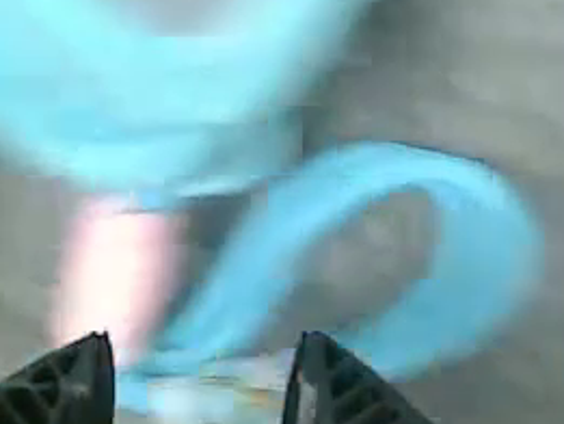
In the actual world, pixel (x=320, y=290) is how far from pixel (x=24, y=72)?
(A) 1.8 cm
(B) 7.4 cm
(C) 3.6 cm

(B)

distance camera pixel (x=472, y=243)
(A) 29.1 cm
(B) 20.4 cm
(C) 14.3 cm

(B)

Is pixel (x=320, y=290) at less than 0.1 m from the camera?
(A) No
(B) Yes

(A)

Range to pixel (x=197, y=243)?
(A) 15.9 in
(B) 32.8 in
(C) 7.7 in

(C)

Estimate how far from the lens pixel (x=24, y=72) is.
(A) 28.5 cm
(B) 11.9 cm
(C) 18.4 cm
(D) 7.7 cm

(C)

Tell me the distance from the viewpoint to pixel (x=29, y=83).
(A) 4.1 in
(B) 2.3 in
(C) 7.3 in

(C)

